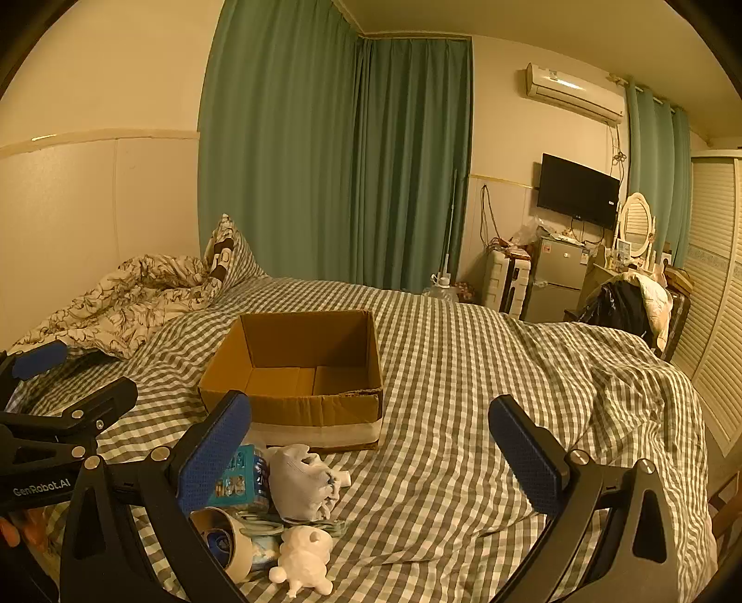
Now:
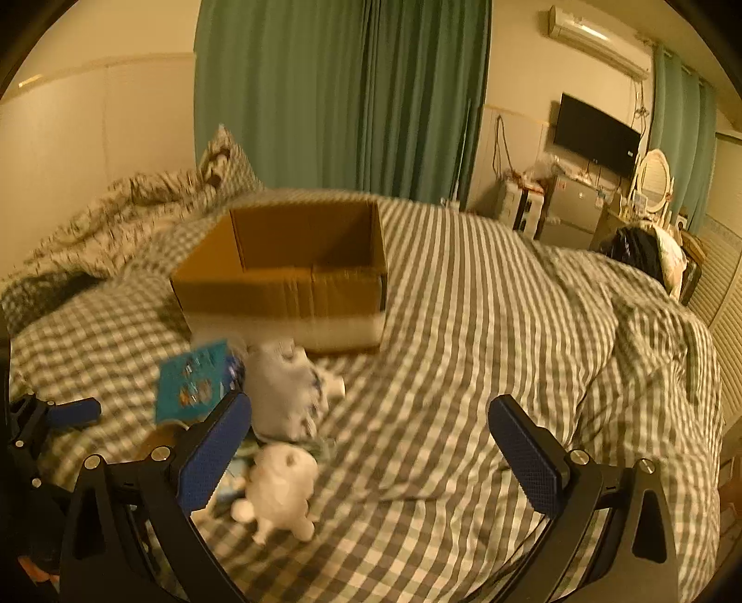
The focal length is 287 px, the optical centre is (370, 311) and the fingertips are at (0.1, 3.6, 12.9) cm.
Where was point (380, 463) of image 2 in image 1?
[381, 536]
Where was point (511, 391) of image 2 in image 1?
[491, 473]
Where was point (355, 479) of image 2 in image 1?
[362, 549]
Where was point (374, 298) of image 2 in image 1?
[373, 411]
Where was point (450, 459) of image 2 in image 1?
[438, 531]
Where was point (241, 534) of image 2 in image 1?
[274, 591]
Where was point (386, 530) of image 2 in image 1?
[388, 585]
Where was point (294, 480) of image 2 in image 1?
[316, 551]
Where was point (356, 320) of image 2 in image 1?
[358, 426]
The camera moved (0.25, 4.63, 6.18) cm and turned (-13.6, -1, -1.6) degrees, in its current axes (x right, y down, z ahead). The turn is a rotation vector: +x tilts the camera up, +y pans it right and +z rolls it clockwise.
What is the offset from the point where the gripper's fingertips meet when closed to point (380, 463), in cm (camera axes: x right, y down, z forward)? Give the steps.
Match in image 1: (381, 536)
Lens distortion: too large to triangulate
Depth ≈ 20.5 cm
Right of the camera ≈ 0.8 cm
Down from the camera ≈ 12.0 cm
From the fingertips = (right, down, depth) − fingertips = (0.8, 12.0, 20.5) − (0.1, 3.6, 12.9) = (0.7, 8.4, 7.6) cm
Between the fingers? no
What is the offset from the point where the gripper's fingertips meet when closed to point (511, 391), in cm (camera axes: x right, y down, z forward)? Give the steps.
Match in image 1: (491, 473)
Lens distortion: too large to triangulate
Depth ≈ 27.8 cm
Right of the camera ≈ 15.5 cm
Down from the camera ≈ 8.7 cm
From the fingertips = (right, down, depth) − fingertips = (15.5, 8.7, 27.8) − (0.1, 3.6, 12.9) = (15.4, 5.1, 14.9) cm
Between the fingers? no
